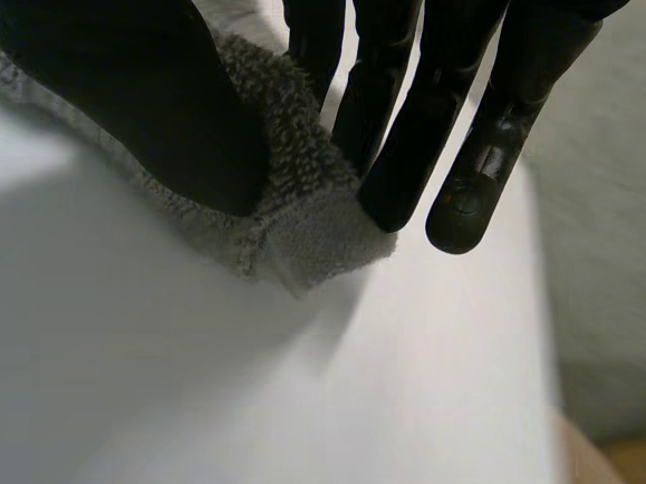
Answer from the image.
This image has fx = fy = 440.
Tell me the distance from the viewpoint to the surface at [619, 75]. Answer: Roughly 54.4 centimeters.
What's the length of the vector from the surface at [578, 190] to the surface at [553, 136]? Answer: Roughly 8.5 centimeters.
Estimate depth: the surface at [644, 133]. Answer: Roughly 56.2 centimeters.
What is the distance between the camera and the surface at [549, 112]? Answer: Roughly 59.1 centimeters.
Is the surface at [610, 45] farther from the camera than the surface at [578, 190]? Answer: No.
